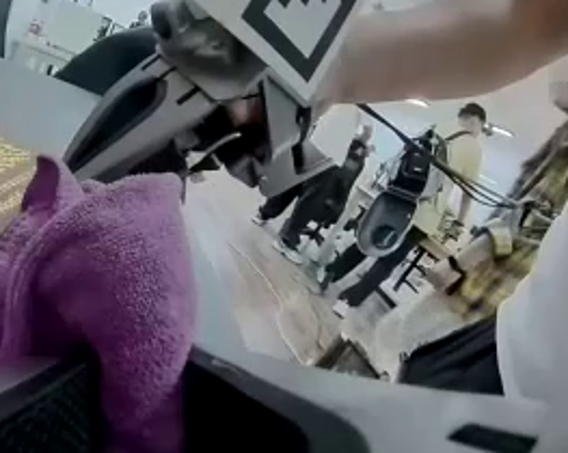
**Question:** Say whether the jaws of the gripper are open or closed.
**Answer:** Unclear; the jaws are partly hidden.

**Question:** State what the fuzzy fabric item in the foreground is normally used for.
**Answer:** It looks like a towel, which is normally used for drying or wiping things.

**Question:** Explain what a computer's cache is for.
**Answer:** A cache keeps frequently used data close at hand so that it can be accessed faster.

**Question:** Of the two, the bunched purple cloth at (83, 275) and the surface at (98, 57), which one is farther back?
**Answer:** surface at (98, 57)

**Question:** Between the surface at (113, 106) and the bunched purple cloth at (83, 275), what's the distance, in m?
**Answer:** 0.138

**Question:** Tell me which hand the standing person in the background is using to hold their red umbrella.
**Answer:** No red umbrella is visible; they're wearing a backpack.

